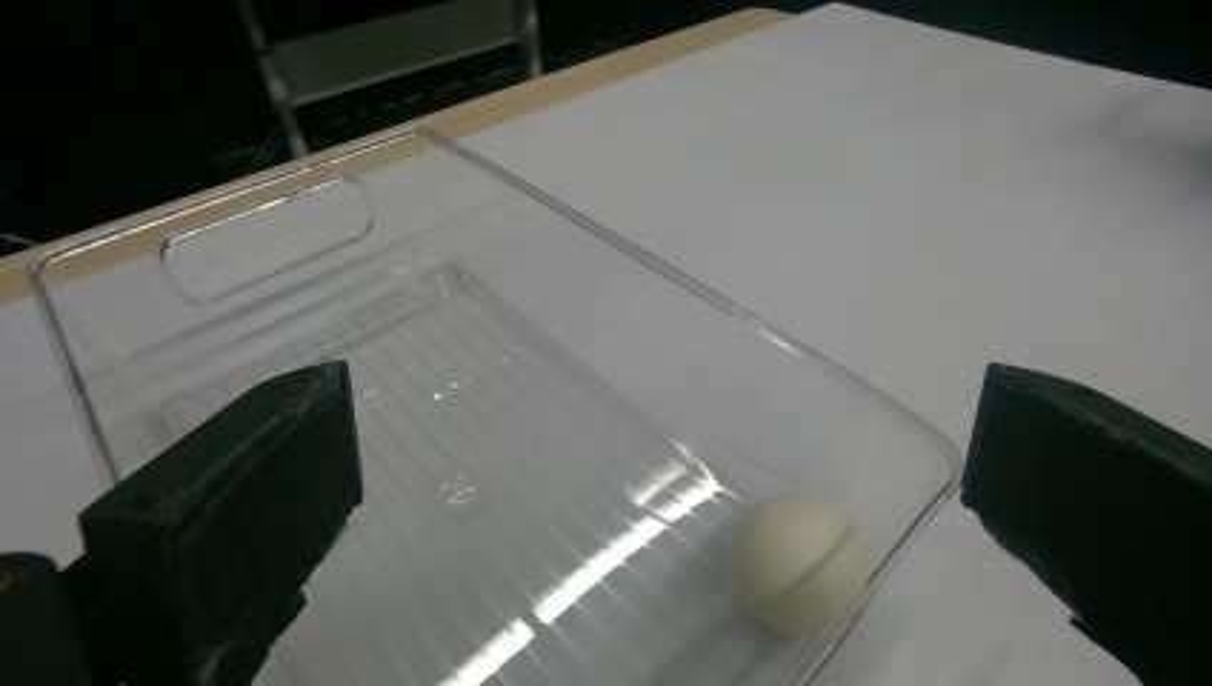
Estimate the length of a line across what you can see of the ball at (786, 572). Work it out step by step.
True size ≈ 3.9 cm
Edges: (748, 611), (845, 514)
Apparent size = √((845 - 748)² + (611 - 514)²) = 137 px
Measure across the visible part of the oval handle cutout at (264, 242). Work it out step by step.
True size ≈ 10.6 cm
Edges: (173, 275), (367, 206)
Apparent size = √((367 - 173)² + (275 - 206)²) = 206 px
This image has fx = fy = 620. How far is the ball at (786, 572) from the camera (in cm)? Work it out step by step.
Depth = focal length × true size / apparent size = 620 × 3.9 / 137 = 17.6 cm
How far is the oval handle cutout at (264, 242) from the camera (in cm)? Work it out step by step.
Depth = focal length × true size / apparent size = 620 × 10.6 / 206 = 31.9 cm
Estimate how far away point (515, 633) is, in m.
0.200
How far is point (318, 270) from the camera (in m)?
0.342
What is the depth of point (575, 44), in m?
2.294
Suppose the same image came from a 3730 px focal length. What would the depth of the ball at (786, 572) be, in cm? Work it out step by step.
Depth = focal length × true size / apparent size = 3730 × 3.9 / 137 = 106.2 cm
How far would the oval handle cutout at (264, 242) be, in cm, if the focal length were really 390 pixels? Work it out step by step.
Depth = focal length × true size / apparent size = 390 × 10.6 / 206 = 20.1 cm
